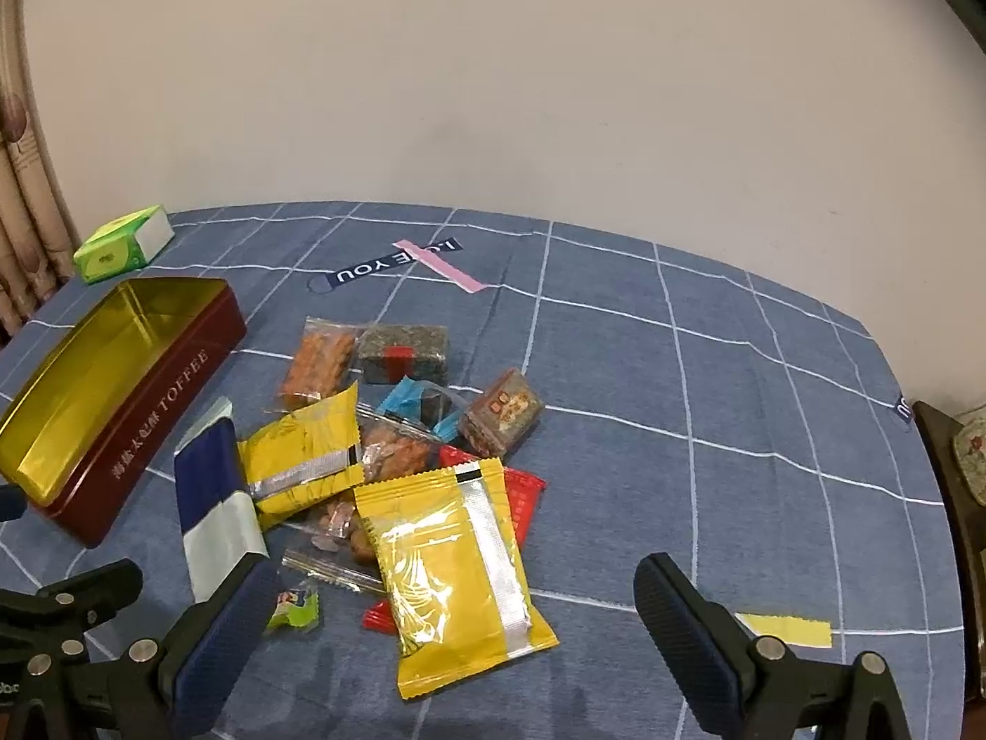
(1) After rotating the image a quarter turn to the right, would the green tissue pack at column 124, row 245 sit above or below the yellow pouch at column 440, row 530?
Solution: Above
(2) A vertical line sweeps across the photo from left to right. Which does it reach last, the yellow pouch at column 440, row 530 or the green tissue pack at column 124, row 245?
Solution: The yellow pouch
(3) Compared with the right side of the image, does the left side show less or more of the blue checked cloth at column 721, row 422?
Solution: Less
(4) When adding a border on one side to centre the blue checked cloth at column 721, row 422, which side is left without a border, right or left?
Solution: Left
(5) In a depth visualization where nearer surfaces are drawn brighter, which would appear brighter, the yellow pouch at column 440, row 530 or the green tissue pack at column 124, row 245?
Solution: The yellow pouch
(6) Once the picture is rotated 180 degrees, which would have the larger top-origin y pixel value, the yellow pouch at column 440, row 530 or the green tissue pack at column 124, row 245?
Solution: The green tissue pack
